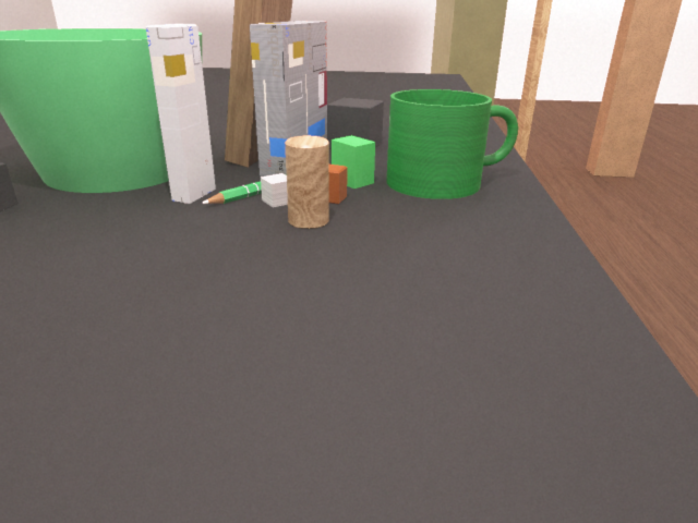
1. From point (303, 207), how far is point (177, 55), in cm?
14.9
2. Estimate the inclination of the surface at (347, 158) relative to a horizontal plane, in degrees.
90
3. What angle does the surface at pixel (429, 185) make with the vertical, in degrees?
0
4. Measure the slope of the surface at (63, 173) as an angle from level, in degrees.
73
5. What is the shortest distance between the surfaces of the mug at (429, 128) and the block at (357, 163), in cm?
1.2
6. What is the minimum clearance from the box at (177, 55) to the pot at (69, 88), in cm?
1.0
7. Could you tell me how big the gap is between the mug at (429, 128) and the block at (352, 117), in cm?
7.3
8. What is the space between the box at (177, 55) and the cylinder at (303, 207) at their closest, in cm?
9.2
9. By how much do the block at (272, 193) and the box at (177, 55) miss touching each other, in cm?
5.1
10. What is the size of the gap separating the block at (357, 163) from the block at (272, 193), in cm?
6.1
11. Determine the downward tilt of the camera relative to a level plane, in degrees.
27
